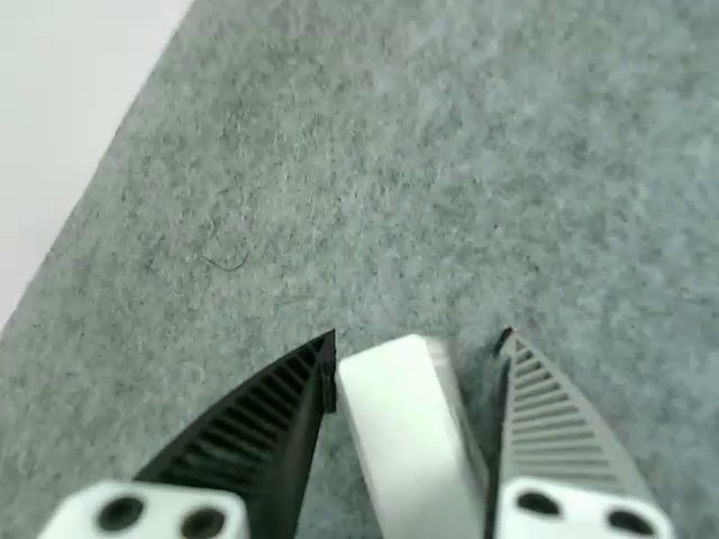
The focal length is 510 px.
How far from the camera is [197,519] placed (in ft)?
0.24

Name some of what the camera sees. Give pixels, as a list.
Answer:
- white plug (410, 439)

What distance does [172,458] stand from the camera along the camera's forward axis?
85 millimetres

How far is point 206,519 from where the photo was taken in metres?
0.07

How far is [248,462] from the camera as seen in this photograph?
3.43 inches

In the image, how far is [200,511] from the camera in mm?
72
